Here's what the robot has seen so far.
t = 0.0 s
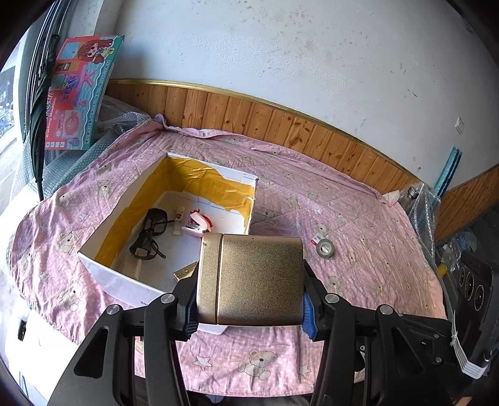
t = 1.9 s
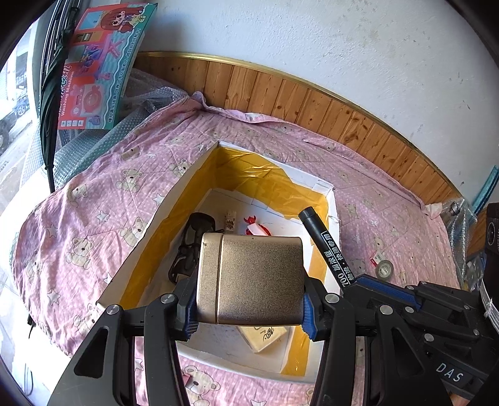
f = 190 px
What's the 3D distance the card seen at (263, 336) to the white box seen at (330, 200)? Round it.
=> 9 inches
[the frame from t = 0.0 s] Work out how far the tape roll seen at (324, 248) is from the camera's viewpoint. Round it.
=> 19 inches
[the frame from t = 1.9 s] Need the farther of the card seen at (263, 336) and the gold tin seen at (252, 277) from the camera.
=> the card
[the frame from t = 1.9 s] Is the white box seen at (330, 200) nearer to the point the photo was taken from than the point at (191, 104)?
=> yes
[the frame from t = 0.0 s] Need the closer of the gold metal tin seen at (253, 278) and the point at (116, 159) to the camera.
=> the gold metal tin seen at (253, 278)
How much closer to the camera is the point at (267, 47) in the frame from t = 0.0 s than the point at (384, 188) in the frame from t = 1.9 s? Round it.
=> 6 inches
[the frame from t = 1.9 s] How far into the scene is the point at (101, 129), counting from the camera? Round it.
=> 18 inches
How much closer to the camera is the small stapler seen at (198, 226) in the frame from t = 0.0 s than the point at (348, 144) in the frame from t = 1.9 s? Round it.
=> 10 inches
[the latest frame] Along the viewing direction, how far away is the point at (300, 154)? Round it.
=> 24 inches
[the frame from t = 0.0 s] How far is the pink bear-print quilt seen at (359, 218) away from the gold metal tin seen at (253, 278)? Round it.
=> 28 inches
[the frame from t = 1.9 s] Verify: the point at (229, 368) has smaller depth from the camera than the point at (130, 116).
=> yes
